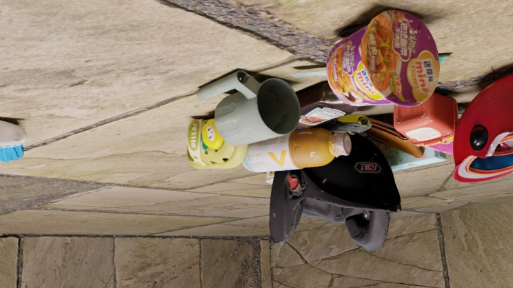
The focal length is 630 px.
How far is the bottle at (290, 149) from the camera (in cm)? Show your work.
Edges: (244, 156), (351, 142)
True size parallel to the image plane ~ 18.0 cm
Apparent size = sqrt((351 - 244)**2 + (156 - 142)**2) = 108 px
Depth = focal length * true size / apparent size = 630 * 18.0 / 108 = 105.0 cm
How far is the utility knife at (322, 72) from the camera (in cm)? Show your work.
Edges: (294, 73), (450, 57)
True size parallel to the image plane ~ 21.6 cm
Apparent size = sqrt((450 - 294)**2 + (73 - 57)**2) = 157 px
Depth = focal length * true size / apparent size = 630 * 21.6 / 157 = 86.7 cm
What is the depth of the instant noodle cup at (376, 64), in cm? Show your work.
Edges: (326, 62), (440, 62)
True size parallel to the image plane ~ 13.4 cm
Apparent size = 440 - 326 = 114 px
Depth = focal length * true size / apparent size = 630 * 13.4 / 114 = 74.1 cm
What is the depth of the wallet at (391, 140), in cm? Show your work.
Edges: (369, 128), (424, 153)
True size parallel to the image plane ~ 11.4 cm
Apparent size = sqrt((424 - 369)**2 + (153 - 128)**2) = 60 px
Depth = focal length * true size / apparent size = 630 * 11.4 / 60 = 119.7 cm
